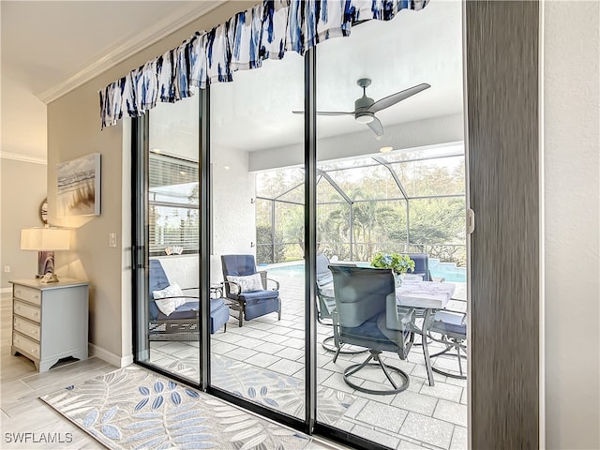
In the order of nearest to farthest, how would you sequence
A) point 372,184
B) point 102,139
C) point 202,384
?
point 372,184, point 202,384, point 102,139

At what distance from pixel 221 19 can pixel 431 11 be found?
53.8 inches

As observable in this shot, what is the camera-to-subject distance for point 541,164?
1.13 metres

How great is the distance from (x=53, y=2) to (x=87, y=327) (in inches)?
104

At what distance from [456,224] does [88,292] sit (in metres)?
3.30

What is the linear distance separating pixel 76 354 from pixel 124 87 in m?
2.42

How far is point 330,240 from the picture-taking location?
2.00 m

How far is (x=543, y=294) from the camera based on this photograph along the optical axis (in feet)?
3.71

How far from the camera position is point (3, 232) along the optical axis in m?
6.20

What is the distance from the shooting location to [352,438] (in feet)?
5.94

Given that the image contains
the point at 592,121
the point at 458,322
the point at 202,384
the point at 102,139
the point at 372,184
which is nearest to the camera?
the point at 592,121

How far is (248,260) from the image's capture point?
2.45 meters

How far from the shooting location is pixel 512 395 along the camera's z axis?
1159mm

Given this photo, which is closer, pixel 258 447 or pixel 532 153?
pixel 532 153

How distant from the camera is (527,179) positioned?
3.75ft

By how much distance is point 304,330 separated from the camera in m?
2.04

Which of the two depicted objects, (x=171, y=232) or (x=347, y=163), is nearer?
(x=347, y=163)

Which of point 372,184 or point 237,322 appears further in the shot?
point 237,322

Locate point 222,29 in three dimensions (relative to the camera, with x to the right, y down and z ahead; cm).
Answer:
(-47, -118, 199)

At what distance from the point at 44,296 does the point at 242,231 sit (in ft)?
6.21

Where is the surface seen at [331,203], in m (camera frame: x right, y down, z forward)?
(0.19, -0.13, 2.00)

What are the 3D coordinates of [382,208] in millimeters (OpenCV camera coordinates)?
(457, -91, 1834)

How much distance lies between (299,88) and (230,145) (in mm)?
762
